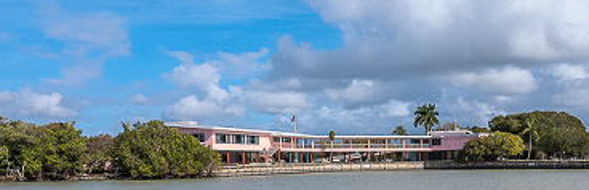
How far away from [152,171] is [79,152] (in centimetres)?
749

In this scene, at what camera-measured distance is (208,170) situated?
7560cm

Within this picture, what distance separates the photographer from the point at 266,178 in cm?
7675

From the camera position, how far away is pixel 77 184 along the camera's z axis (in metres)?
63.0

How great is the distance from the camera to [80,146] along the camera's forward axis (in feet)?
228

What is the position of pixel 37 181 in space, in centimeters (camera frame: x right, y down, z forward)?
(-2526, 850, 6827)

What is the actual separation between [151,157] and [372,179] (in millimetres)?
23036

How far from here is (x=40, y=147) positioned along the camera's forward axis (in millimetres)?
67869

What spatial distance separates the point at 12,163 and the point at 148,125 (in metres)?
13.4

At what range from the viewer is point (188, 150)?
7211 centimetres

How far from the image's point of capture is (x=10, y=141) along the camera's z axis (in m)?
67.0

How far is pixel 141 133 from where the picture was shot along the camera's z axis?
70.5 metres

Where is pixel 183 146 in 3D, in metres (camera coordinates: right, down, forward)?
(-11.61, 5.36, 72.00)

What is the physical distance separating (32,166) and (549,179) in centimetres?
5013

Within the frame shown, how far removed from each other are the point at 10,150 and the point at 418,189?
133ft

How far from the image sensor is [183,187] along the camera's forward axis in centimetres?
5555

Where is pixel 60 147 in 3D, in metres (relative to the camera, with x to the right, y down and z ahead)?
(-23.38, 5.26, 69.07)

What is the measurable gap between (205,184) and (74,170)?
17.4 m
